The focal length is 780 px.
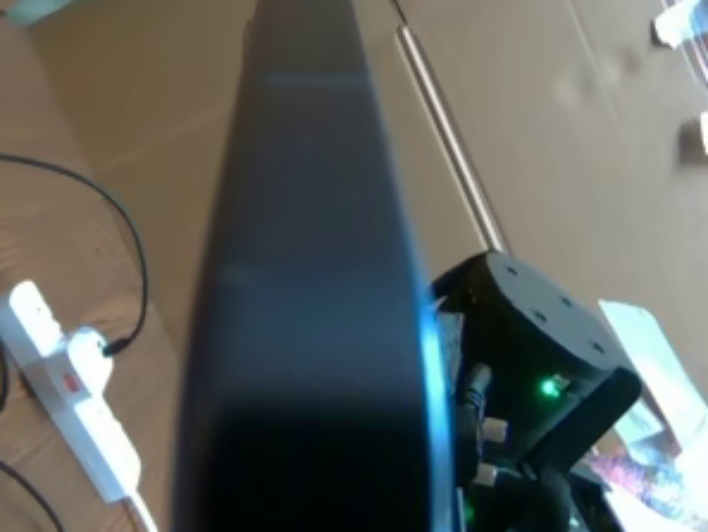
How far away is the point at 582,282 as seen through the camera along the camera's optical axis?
1.02 m

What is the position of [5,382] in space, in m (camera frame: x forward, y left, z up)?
(0.574, 0.272, -0.092)

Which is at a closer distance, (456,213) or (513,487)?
(513,487)

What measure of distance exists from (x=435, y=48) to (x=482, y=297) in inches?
30.25

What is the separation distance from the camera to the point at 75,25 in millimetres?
989

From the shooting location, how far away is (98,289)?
852 mm

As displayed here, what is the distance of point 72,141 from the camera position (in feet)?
3.21

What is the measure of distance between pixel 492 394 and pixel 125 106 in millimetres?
856

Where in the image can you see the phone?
[294,318]

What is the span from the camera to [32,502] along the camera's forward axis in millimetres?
543

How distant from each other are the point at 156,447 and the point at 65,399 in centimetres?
21.8

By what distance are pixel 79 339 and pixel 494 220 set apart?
56.7 cm

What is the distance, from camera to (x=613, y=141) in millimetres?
992

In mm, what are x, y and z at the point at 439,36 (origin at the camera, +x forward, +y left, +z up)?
(976, -102, 282)

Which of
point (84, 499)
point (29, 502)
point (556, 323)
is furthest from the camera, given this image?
point (84, 499)

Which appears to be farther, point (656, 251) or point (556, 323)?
point (656, 251)

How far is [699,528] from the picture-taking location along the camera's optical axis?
1.06m

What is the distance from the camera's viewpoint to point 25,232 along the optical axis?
0.73 metres
